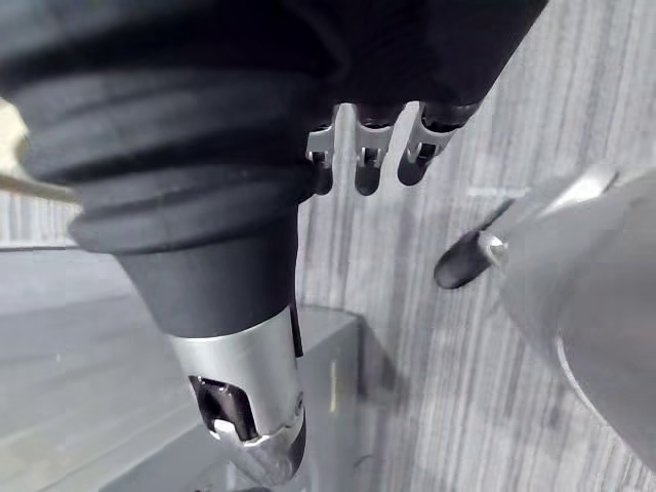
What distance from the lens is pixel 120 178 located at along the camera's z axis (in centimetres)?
4.9

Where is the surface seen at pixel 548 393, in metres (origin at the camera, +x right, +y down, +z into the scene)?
(0.393, 0.233, 0.528)

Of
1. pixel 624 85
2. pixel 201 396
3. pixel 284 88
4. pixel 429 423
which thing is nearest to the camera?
pixel 284 88

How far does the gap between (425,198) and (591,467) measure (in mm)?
542

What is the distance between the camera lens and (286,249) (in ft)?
0.222

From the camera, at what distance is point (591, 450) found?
50.8 cm

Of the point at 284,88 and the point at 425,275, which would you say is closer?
the point at 284,88

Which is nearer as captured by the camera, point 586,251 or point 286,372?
point 286,372

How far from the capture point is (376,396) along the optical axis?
25.86 inches

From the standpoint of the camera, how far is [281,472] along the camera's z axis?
9.2cm

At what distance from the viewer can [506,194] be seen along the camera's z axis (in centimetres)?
53.6

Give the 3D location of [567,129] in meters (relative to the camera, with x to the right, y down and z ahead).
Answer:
(0.401, -0.207, 0.497)

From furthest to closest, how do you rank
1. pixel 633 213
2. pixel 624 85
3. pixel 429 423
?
pixel 429 423 > pixel 624 85 > pixel 633 213

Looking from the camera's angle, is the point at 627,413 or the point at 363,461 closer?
the point at 627,413

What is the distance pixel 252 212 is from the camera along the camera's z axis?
5.5 centimetres

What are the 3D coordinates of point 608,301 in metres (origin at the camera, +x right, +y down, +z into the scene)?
(0.128, 0.020, 0.136)

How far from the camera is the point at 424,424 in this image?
0.619 metres

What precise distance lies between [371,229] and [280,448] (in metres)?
0.575

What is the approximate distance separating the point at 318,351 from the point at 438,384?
27.4 cm

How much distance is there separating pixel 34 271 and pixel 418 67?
0.752m

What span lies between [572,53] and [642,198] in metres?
0.541

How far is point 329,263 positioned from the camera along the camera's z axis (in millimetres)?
681

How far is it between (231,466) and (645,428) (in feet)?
1.044
